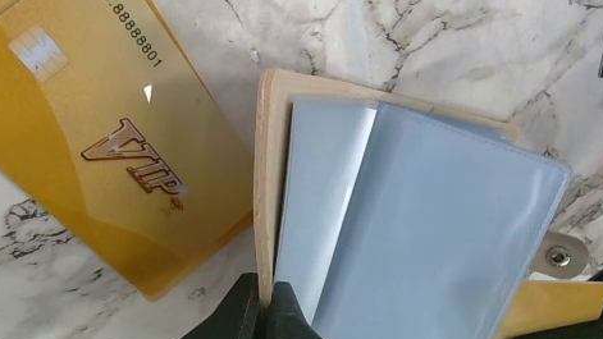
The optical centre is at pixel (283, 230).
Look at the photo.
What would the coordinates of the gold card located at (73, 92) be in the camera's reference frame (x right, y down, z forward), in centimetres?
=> (-5.2, -3.4, 12.4)
